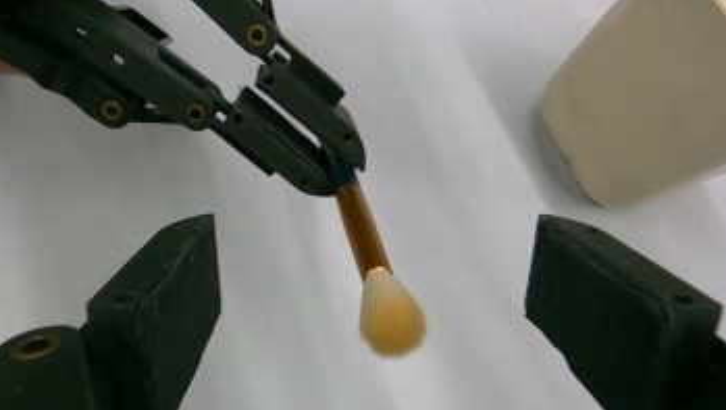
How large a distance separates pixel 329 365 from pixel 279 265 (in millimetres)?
52

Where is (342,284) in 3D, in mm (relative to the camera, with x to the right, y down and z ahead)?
(-10, 38, 217)

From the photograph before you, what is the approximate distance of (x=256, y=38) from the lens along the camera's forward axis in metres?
0.127

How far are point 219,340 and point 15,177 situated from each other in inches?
5.16

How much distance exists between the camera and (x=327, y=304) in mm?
213

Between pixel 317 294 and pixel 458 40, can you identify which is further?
pixel 458 40

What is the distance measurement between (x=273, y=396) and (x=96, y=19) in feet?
0.521

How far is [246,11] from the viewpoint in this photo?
0.123m

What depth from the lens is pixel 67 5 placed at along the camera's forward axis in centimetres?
11.2

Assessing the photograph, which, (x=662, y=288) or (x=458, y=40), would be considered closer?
(x=662, y=288)

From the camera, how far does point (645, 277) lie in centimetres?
7.4

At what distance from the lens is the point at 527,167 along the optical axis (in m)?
0.252

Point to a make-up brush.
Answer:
(365,238)

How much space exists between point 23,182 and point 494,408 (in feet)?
0.819

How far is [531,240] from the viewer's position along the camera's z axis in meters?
0.238

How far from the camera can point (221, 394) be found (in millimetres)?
193

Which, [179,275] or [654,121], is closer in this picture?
[179,275]

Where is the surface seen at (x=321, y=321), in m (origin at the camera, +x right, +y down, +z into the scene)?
(-0.020, 0.054, 0.209)
